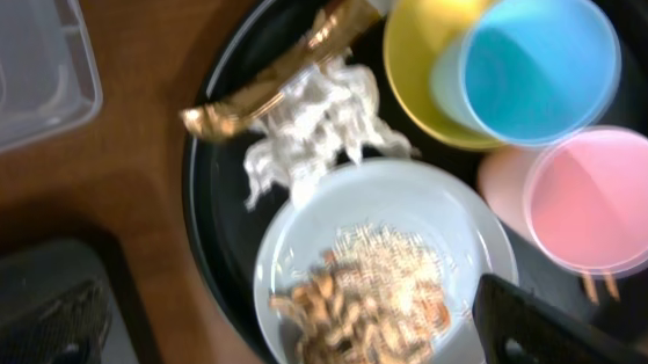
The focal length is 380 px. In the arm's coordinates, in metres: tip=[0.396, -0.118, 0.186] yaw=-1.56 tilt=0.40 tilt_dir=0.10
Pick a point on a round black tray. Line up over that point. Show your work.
Round black tray: at (226, 230)
Where the gripper would land: (303, 199)
Error right in the image: about -0.058 m
Error up in the image: about -0.028 m
Image right, in the arm's axes = (cos(yaw), sin(yaw)) = (cos(-1.56), sin(-1.56)) = (0.011, -1.000)
Image up, in the arm's axes = (-sin(yaw), cos(yaw)) = (1.000, 0.011)
Move = error right * image right + error up * image up = -0.058 * (0.011, -1.000) + (-0.028) * (1.000, 0.011) = (-0.029, 0.058) m
Goal = tip + move = (0.396, -0.118) + (-0.029, 0.058) = (0.367, -0.060) m
Distance to move = sqrt((-0.029)^2 + 0.058^2) = 0.065 m
Lined up to begin with (within 0.02 m)? 0.065 >= 0.02, so no
